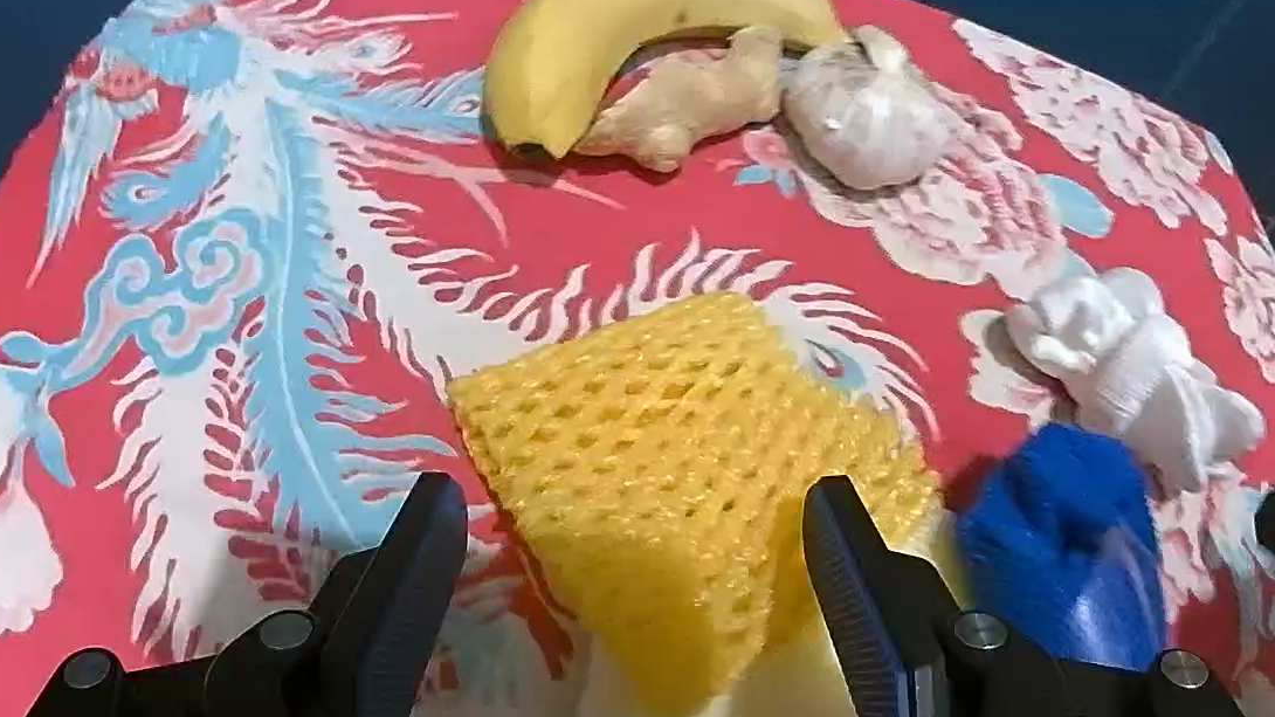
**Estimate the camera's range to the red flowered tablecloth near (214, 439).
Options: 8 cm | 14 cm**
14 cm

**Which one's further back, the banana or the crumpled white tissue?
Options: the banana | the crumpled white tissue**
the banana

**What's the actual width across the ginger root?
Options: 1 cm | 3 cm | 6 cm | 11 cm**
3 cm

**Tell me the distance from the viewpoint to the garlic bulb.
Options: 20 cm | 33 cm**
20 cm

**Depth of the ginger root from the viewer?
Options: 20 cm | 34 cm**
20 cm

